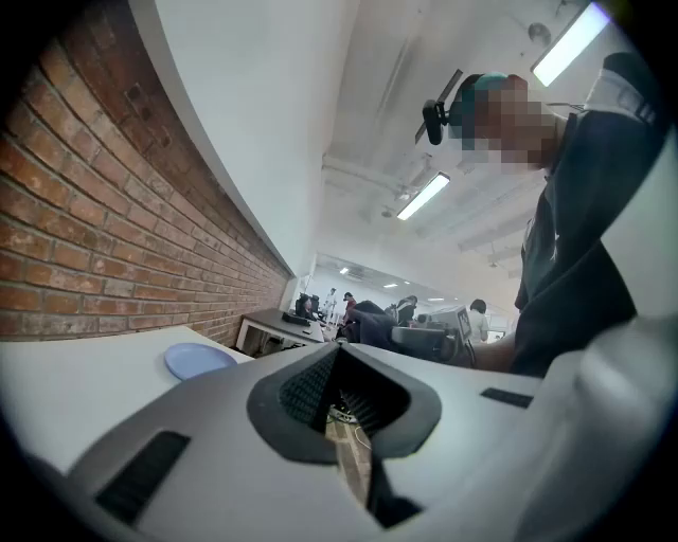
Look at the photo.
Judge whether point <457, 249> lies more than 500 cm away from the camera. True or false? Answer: False.
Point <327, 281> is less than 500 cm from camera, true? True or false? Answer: True.
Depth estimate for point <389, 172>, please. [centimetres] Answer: 213.8 cm.
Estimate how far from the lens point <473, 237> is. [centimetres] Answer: 302.5 cm.
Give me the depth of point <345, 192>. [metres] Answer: 2.952 m.
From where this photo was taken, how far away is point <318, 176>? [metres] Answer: 2.082 m.
